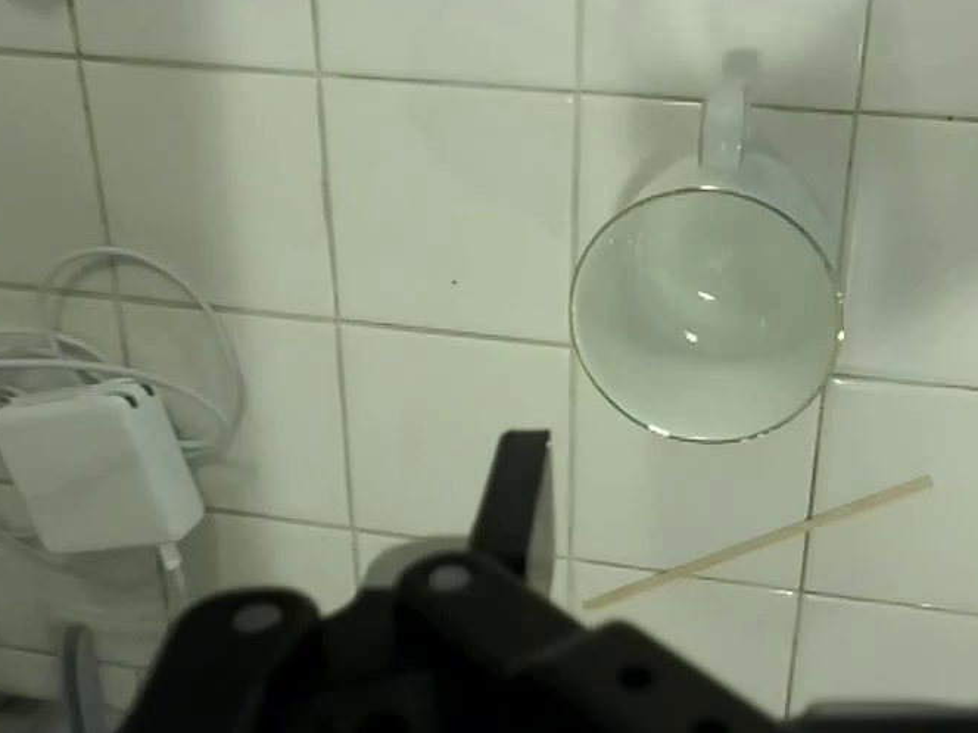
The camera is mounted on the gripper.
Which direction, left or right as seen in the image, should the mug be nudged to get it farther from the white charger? Right
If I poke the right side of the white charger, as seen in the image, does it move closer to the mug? No
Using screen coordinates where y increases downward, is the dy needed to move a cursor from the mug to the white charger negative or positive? Positive
